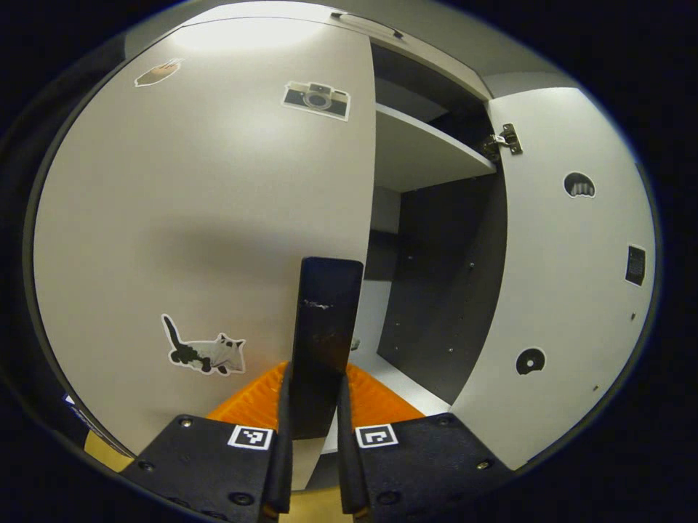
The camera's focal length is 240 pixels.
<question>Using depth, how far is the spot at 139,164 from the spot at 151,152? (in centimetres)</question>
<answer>Around 1.1cm, point to point.</answer>
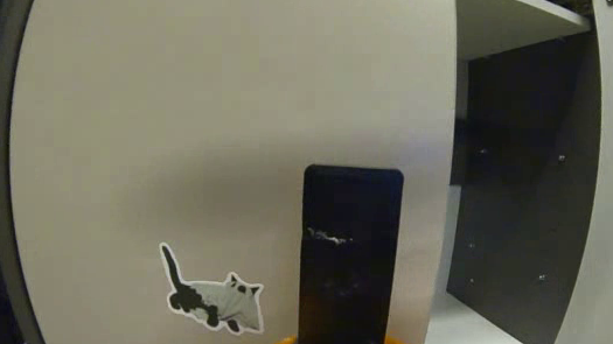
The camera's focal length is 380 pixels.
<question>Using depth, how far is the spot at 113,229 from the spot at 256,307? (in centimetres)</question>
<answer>Around 7.3cm, point to point.</answer>
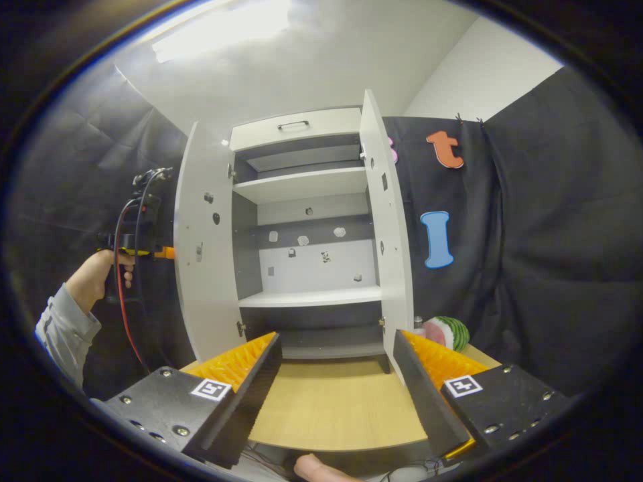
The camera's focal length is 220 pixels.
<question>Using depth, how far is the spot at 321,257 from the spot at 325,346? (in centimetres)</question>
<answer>Around 42.6cm, point to point.</answer>
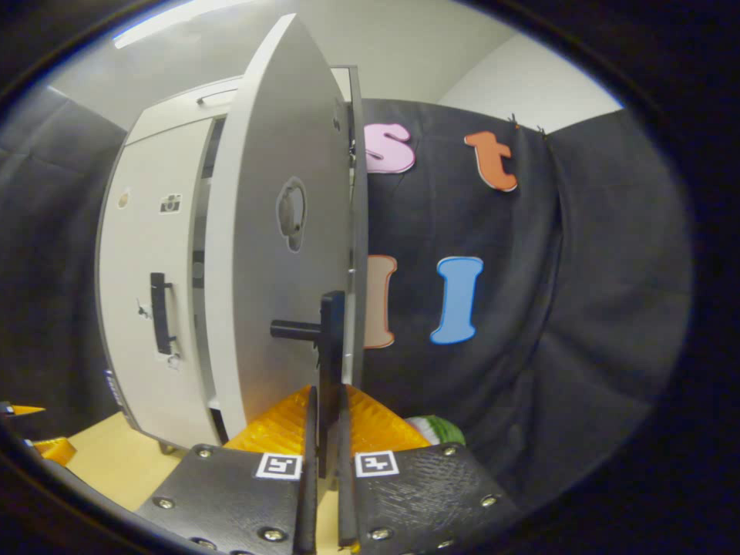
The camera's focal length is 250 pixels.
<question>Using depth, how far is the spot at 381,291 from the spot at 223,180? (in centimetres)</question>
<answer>Around 64.4cm, point to point.</answer>
